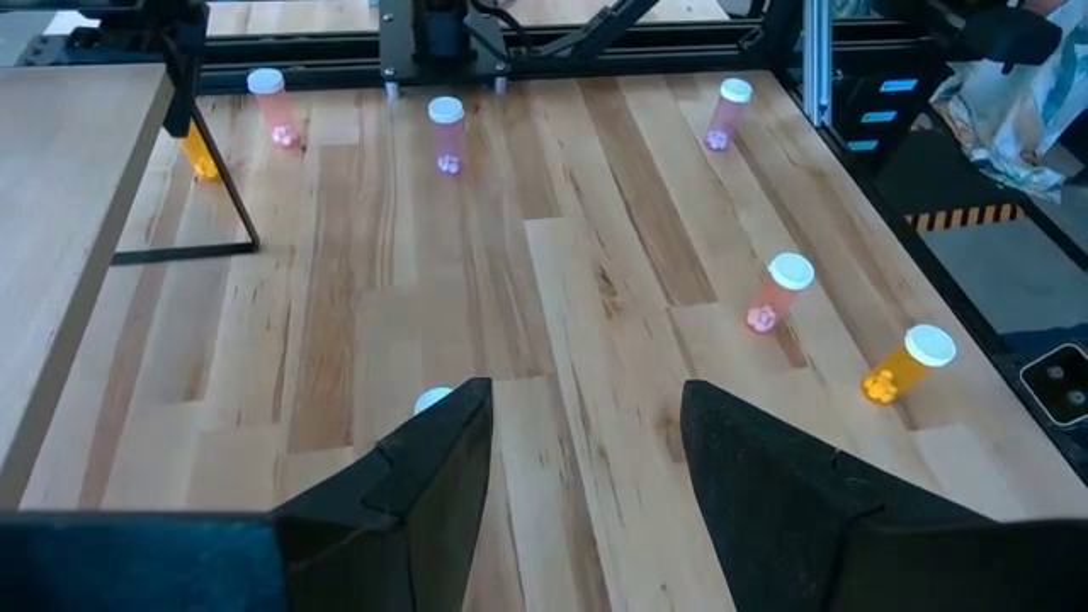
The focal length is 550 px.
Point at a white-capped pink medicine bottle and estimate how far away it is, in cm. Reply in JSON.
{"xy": [735, 99], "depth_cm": 47.8}
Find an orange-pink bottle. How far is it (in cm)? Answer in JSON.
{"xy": [266, 77], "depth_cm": 44.6}
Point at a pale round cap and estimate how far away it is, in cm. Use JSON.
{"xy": [927, 340], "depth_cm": 33.0}
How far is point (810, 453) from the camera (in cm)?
7.4
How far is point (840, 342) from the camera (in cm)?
40.0
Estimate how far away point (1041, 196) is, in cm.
191.0
